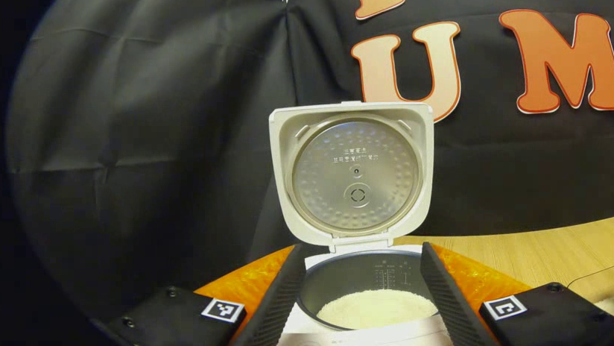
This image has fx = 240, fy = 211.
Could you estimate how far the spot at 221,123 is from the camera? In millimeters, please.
735
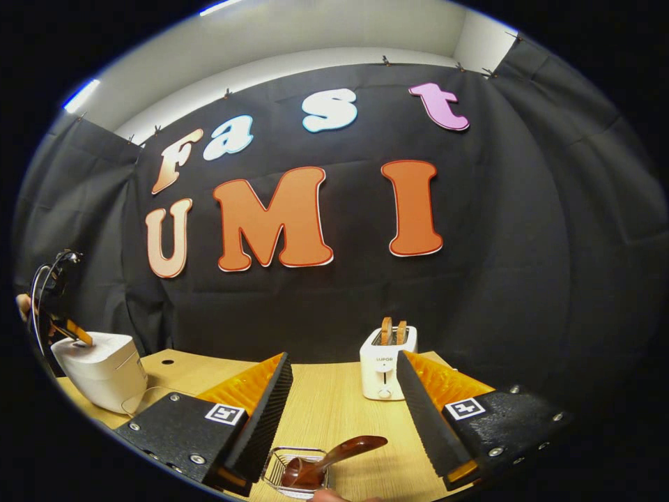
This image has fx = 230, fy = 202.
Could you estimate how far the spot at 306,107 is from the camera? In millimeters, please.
651
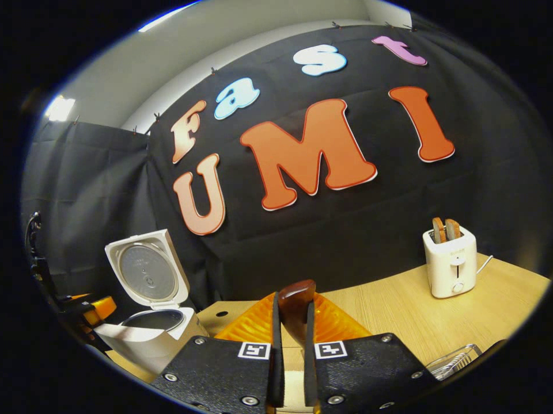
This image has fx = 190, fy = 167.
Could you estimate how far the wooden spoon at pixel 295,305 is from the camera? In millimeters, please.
108
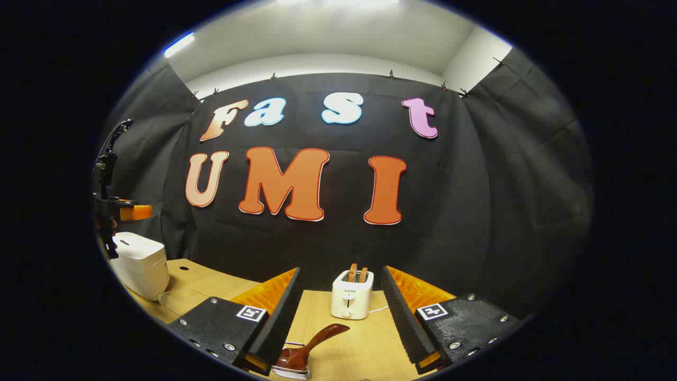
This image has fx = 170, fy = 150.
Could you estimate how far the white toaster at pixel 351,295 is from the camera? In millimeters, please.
415
